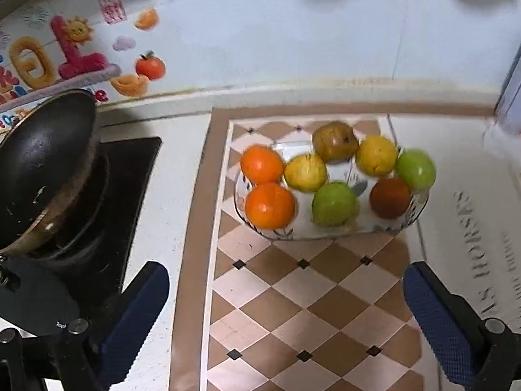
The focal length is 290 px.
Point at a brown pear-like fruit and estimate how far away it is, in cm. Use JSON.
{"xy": [335, 142], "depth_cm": 37.9}
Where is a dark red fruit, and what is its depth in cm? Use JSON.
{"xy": [390, 197], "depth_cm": 34.6}
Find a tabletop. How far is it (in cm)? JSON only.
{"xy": [182, 150], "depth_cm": 49.0}
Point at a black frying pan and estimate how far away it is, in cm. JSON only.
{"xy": [38, 169], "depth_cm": 40.2}
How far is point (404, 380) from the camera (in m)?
0.261
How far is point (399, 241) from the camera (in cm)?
36.7
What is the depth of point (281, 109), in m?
0.527
